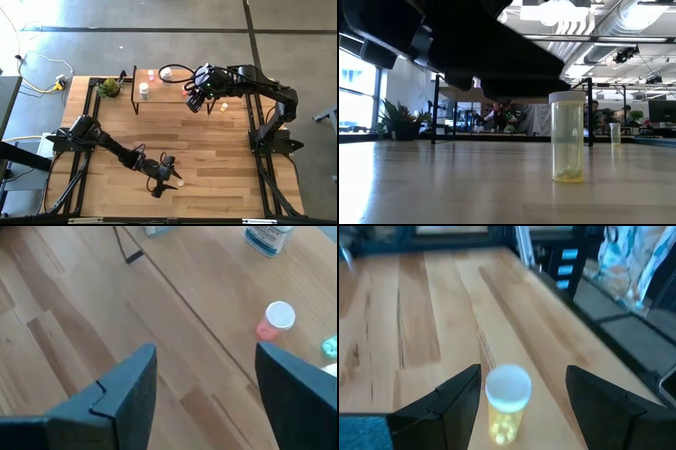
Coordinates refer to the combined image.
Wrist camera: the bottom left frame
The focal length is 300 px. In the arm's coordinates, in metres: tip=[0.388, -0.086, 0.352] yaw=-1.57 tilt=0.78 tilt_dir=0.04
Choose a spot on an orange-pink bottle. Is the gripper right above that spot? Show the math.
Orange-pink bottle: at (276, 322)
Spot straight below the gripper: (200, 416)
Offset right in the image ≈ 0.070 m
Offset up in the image ≈ 0.069 m
Image right, in the arm's axes = (cos(yaw), sin(yaw)) = (cos(-1.57), sin(-1.57)) = (0.001, -1.000)
Image up, in the arm's axes = (-sin(yaw), cos(yaw)) = (1.000, 0.001)
Move = offset right · image right + offset up · image up = 0.070 · (0.001, -1.000) + 0.069 · (1.000, 0.001) = (0.069, -0.070) m
Goal = tip + move = (0.388, -0.086) + (0.069, -0.070) = (0.457, -0.156) m
Length of the move = √(0.069² + (-0.070)²) = 0.098 m
Lined up (within 0.02 m)? 0.098 ≥ 0.02, so no
